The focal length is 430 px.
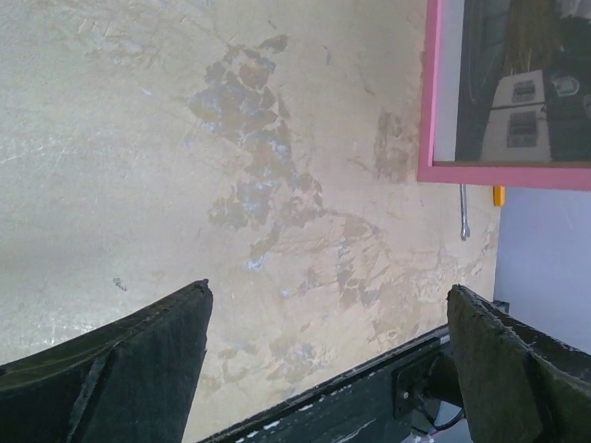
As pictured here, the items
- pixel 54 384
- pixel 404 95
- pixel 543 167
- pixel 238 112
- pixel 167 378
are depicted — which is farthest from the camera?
pixel 404 95

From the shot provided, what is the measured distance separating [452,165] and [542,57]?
5.79 inches

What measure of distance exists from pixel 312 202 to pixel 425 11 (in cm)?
30.1

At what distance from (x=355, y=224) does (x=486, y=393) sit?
0.37 m

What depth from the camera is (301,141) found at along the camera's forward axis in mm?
401

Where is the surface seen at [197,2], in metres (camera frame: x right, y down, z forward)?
(-0.070, -0.158, 0.319)

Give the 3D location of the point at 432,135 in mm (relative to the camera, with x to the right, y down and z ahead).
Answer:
(169, -105, 511)

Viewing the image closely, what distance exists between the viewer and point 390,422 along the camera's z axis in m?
0.56

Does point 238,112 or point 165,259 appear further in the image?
point 238,112

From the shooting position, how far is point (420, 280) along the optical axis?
22.71 inches

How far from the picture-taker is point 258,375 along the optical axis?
39.7cm

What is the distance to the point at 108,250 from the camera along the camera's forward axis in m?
0.30

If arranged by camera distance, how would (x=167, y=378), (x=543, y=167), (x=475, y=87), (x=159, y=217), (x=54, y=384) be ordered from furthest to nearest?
(x=475, y=87), (x=543, y=167), (x=159, y=217), (x=167, y=378), (x=54, y=384)

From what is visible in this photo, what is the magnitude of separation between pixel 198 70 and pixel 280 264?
0.578 feet

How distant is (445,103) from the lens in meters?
0.49

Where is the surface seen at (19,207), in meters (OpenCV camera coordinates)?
(-0.154, -0.008, 0.263)

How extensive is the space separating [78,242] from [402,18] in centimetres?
41.1

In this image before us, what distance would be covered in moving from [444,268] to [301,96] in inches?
14.22

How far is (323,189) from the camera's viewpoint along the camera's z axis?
42.8cm

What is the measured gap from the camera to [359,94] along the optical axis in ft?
1.47

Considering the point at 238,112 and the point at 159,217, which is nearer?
the point at 159,217

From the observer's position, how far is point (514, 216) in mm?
798

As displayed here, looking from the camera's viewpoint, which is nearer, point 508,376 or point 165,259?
point 508,376
